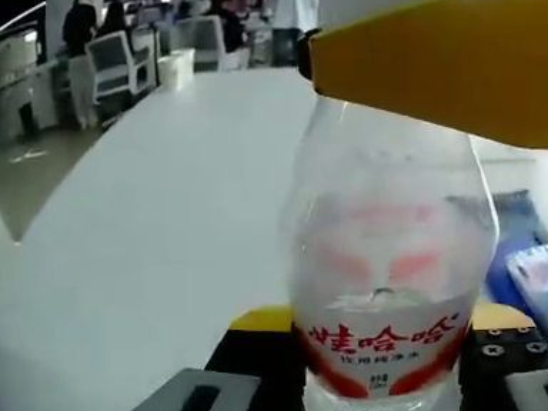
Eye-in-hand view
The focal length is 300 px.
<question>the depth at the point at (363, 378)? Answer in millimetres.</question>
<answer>80mm</answer>
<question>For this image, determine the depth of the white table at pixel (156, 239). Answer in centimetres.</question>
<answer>27.3cm</answer>
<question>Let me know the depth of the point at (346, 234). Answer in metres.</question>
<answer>0.068m</answer>
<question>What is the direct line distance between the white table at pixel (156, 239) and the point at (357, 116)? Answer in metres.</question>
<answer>0.253m</answer>
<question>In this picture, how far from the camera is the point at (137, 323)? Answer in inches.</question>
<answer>7.9in</answer>
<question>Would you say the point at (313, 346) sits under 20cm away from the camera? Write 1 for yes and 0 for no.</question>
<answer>1</answer>
